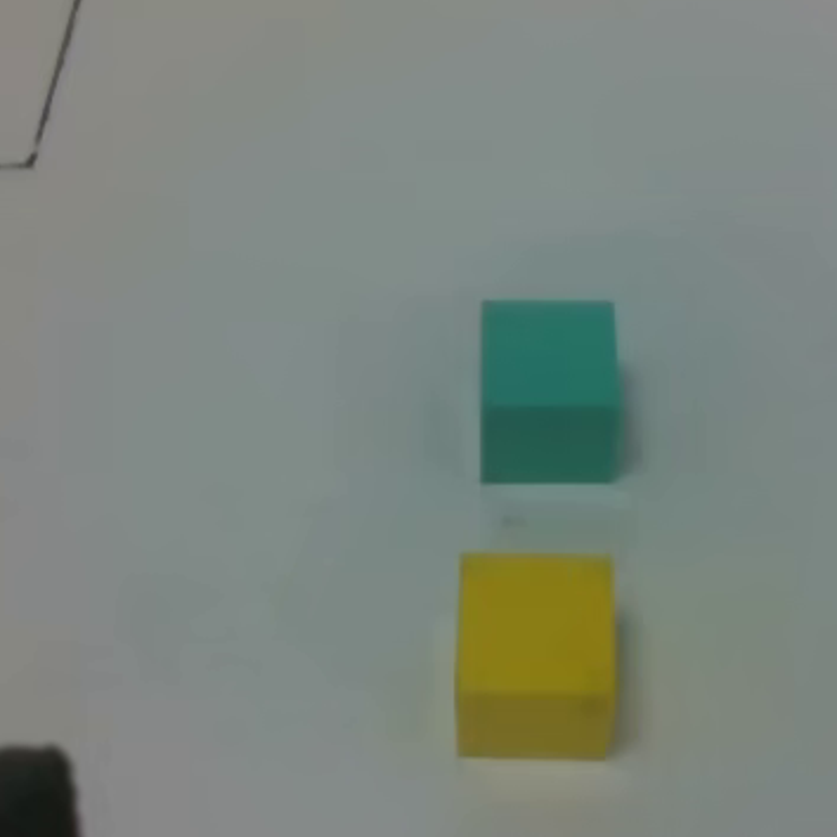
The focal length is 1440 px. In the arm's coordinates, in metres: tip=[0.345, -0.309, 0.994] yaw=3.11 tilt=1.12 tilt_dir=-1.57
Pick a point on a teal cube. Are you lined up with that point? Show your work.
Teal cube: pixel (552, 391)
Spot straight below the gripper: below the picture
Offset right in the picture ≈ 0.010 m
Offset up in the picture ≈ 0.224 m
Picture right, in the arm's axes = (cos(yaw), sin(yaw)) = (cos(3.11), sin(3.11)) = (-1.000, 0.032)
Picture up, in the arm's axes = (-sin(yaw), cos(yaw)) = (-0.032, -1.000)
Move = offset right * picture right + offset up * picture up = 0.010 * (-1.000, 0.032) + 0.224 * (-0.032, -1.000) = (-0.017, -0.224) m
Goal = tip + move = (0.345, -0.309) + (-0.017, -0.224) = (0.328, -0.533) m
Distance to move = sqrt((-0.017)^2 + (-0.224)^2) = 0.225 m
Lined up (within 0.02 m)? 0.225 >= 0.02, so no
